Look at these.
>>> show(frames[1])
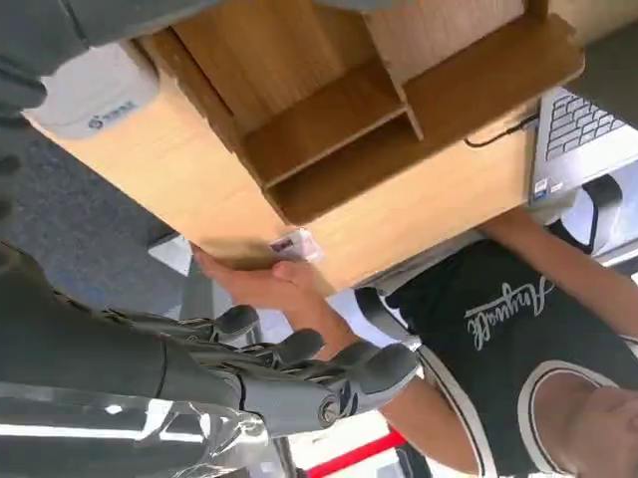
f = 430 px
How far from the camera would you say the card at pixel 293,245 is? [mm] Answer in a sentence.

Its depth is about 561 millimeters.

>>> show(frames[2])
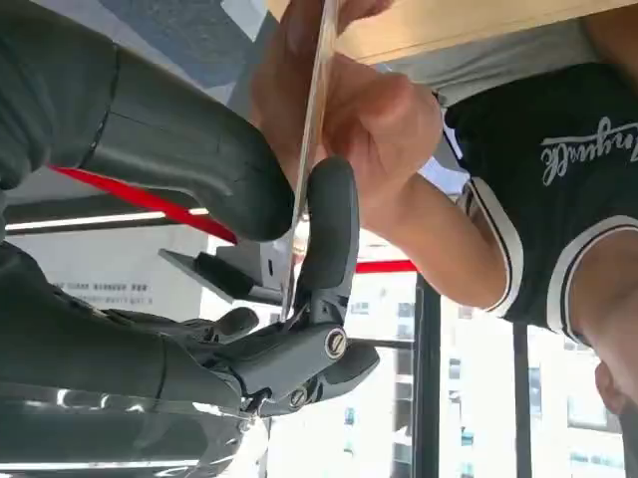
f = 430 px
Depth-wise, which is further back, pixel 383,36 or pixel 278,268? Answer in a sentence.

Pixel 278,268 is more distant.

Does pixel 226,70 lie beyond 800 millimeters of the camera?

Yes

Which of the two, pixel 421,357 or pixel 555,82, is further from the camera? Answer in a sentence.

I think pixel 421,357.

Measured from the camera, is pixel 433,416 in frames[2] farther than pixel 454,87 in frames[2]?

Yes

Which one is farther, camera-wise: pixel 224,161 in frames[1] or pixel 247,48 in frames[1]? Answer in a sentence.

Pixel 224,161 in frames[1] is more distant.

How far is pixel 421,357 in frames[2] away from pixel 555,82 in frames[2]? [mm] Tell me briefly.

Close to 2589 millimeters.

